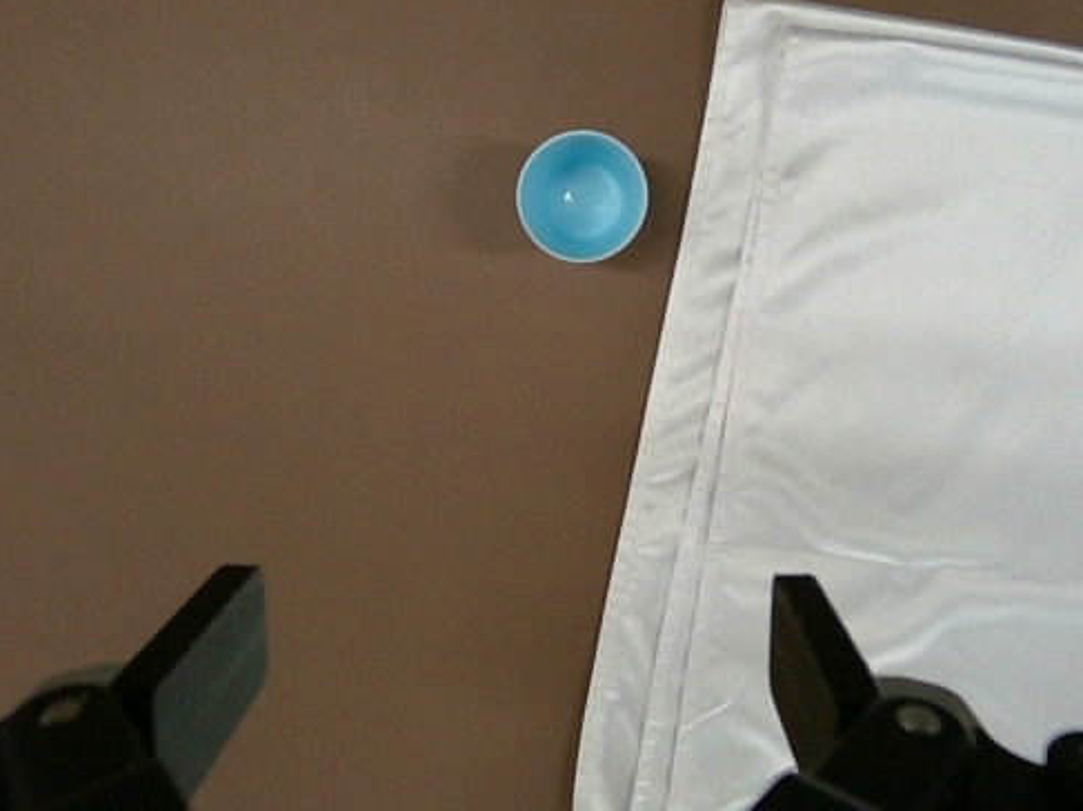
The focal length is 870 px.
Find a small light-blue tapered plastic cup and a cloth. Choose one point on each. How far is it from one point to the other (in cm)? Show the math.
Small light-blue tapered plastic cup: pixel (583, 194), depth ≈ 58.2 cm
Cloth: pixel (964, 378), depth ≈ 58.7 cm
Gap in the image plane ≈ 28.9 cm
Depth gap = 58.7 − 58.2 = 0.5 cm
Total distance = √(gap in the image plane² + depth gap²) = √(28.9² + 0.5²) = 28.9 cm
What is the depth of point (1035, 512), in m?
0.59
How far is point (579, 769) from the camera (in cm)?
60.8
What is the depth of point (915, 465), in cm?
59.1
